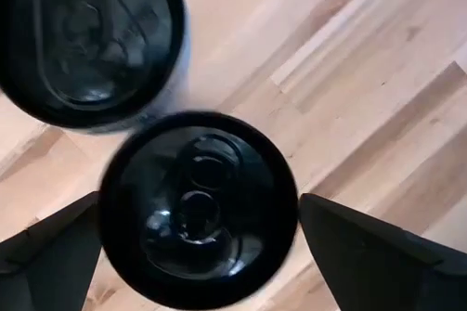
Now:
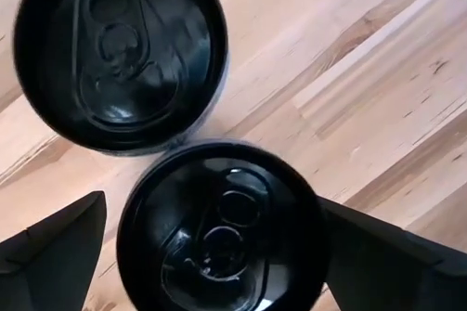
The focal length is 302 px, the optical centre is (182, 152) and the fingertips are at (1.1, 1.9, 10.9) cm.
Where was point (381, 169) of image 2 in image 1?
[362, 138]
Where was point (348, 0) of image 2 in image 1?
out of view
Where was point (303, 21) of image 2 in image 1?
out of view
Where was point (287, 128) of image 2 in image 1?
[268, 105]
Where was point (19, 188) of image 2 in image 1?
[9, 188]
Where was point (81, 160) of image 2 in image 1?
[68, 153]
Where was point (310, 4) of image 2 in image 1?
out of view
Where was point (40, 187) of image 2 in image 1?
[30, 184]
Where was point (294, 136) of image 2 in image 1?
[276, 112]
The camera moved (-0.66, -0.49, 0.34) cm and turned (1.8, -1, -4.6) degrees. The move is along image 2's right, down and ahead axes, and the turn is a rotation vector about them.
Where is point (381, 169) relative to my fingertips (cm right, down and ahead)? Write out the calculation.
In image 1: (362, 138)
Lens distortion: small
With the camera's turn undone = (362, 138) rotated by (-1.8, 1, 4.6) degrees = (369, 162)
Disparity in x = 369 - 381 = -12 px
Pixels from centre = 369 - 182 = 187 px
Depth = (focal length * move right - pixels from centre * move ahead) / disparity = (302 * (-0.66) - 187 * 0.34) / (-12) = (-199.32 - 63.58) / (-12) = -262.9 / (-12) = 21.9 cm
Right of the camera ~ 14.6 cm
Down from the camera ~ 1.3 cm
From the fingertips = (right, down, depth) - fingertips = (14.6, 1.3, 21.9) - (1.1, 1.9, 10.9) = (13.5, -0.6, 11.0) cm
If I closed now, would that point be between the fingertips? no
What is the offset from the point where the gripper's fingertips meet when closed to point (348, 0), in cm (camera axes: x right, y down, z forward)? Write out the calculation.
In image 1: out of view, so can't triangulate
Estimated depth ~ 22.5 cm
Right of the camera ~ 12.6 cm
Down from the camera ~ -11.5 cm
From the fingertips = (right, down, depth) - fingertips = (12.6, -11.5, 22.5) - (1.1, 1.9, 10.9) = (11.5, -13.4, 11.6) cm
If I closed now, would that point be between the fingertips? no
